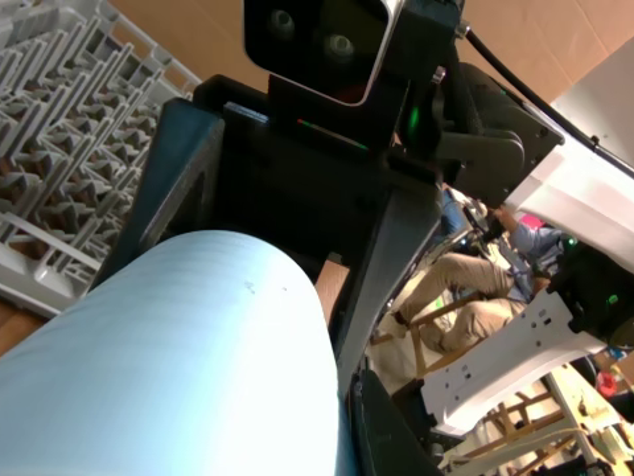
1. Checking: how far is pixel (x=160, y=184) from my camera right now? Tell me briefly.
Somewhere near 13.2 cm.
2. Give me the range from the camera to pixel (x=609, y=99). Tell me briefly.
Its depth is about 314.0 cm.
3. Camera-to-pixel (x=476, y=192) range? Tell me briefly.
The depth is 22.8 cm.
4. Give me the depth of pixel (x=550, y=351). Tell me briefly.
39.5 cm from the camera.
5. Distance of pixel (x=610, y=239) from the lens? Tell me briefly.
The depth is 30.4 cm.
6. I want to know how far pixel (x=91, y=44) is from the camera. Tell me briefly.
Estimated at 68.5 cm.
7. If I'm looking through this camera, how far away is pixel (x=27, y=66)? Tell me briefly.
It's roughly 55.9 cm from the lens.
